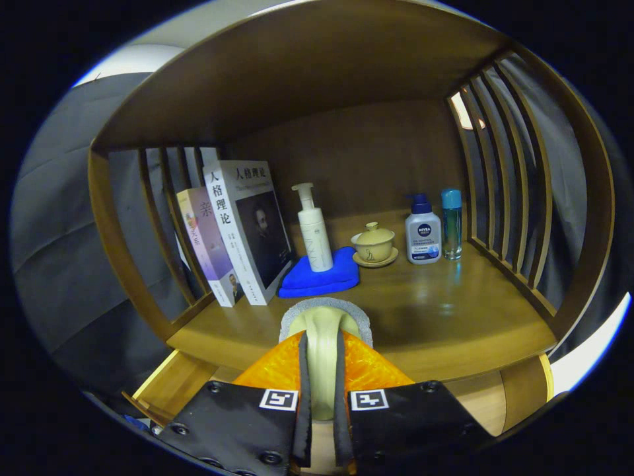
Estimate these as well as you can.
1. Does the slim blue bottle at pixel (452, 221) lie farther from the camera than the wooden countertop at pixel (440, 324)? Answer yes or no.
Yes.
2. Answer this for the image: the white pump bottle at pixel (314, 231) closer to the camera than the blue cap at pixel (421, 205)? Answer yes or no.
No.
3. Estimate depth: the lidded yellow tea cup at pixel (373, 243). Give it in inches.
14 inches.
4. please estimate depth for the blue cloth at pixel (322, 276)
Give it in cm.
34 centimetres.
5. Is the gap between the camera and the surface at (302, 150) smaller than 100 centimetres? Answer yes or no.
Yes.
